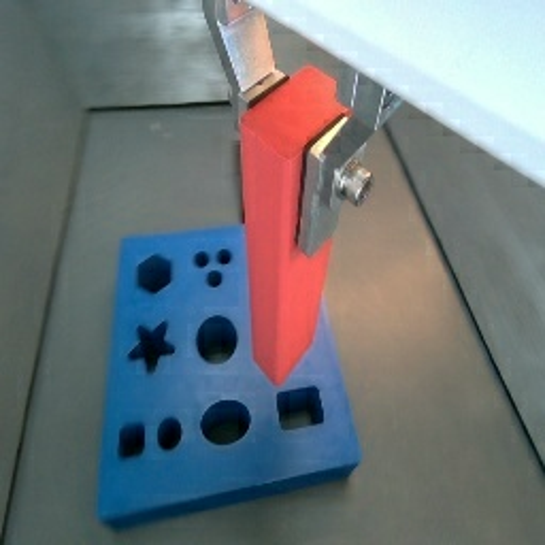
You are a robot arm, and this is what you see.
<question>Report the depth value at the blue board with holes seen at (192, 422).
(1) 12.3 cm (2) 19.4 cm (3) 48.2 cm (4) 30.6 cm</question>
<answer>(4) 30.6 cm</answer>
